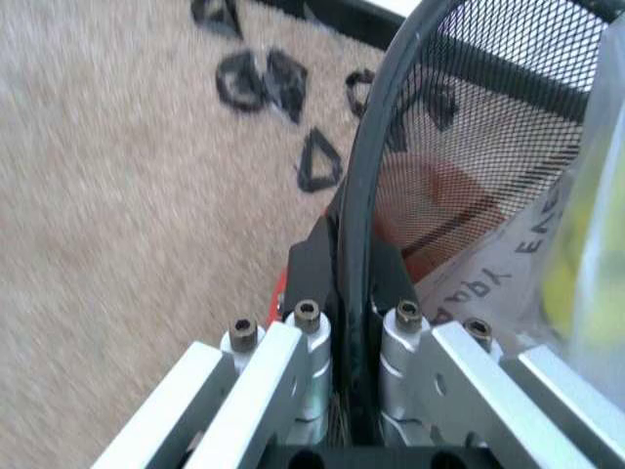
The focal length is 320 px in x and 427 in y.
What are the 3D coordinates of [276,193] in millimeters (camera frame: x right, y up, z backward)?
(-43, 41, -396)

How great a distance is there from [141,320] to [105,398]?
6.1 cm

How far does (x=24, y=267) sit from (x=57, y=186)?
65mm

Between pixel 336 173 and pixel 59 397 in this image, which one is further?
pixel 336 173

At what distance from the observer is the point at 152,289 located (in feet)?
1.09

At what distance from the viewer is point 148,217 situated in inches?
13.49

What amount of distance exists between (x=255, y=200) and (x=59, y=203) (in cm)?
19.9

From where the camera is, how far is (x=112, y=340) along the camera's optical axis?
0.31 m

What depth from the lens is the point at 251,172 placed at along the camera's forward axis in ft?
1.28

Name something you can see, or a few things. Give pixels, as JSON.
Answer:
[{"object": "bag", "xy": [586, 264]}]

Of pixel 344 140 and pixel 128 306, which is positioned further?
pixel 344 140

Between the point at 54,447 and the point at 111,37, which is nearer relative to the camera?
the point at 54,447

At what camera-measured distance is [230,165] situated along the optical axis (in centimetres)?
38.2

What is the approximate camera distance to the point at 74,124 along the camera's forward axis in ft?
1.09

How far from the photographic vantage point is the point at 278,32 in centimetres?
42.5

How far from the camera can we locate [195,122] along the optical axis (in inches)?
14.73

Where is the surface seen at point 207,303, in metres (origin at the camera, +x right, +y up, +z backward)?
(-0.115, -0.054, -0.351)

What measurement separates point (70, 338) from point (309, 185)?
28.3 cm
